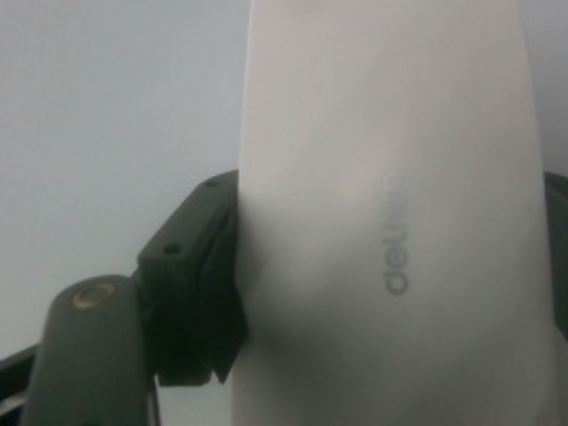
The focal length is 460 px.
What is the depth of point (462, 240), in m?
0.086
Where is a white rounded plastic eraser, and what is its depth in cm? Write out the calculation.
Pixel: (395, 269)
Edges: (239, 192), (541, 192)
Size in the image = 541 - 239 = 302 px
Physical size ~ 5.9 cm
Distance from the camera = focal length * physical size / size in the image = 460 * 5.9 / 302 = 9.0 cm
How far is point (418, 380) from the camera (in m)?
0.080
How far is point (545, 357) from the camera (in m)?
0.082
